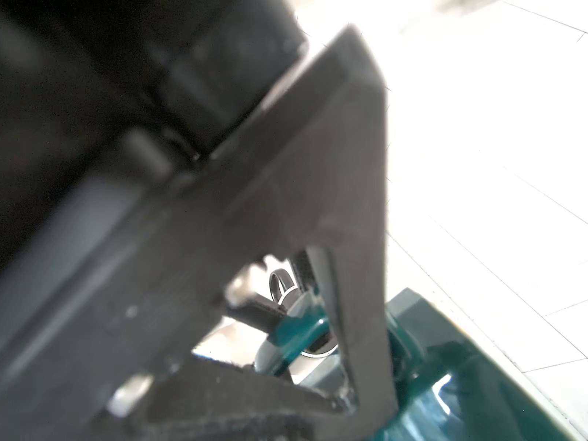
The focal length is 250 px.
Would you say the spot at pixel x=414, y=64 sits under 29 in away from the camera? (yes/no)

Yes.

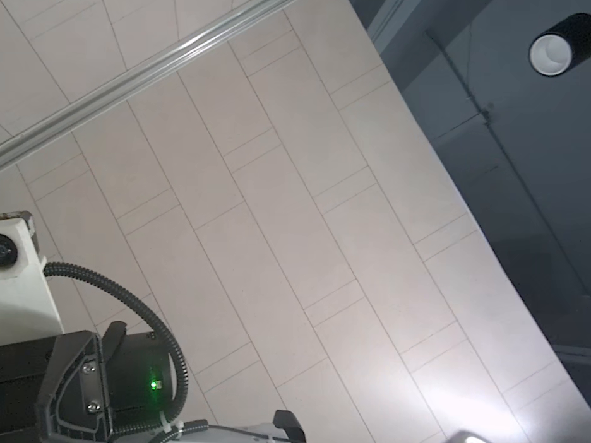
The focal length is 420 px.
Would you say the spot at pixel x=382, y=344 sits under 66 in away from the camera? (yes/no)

Yes.

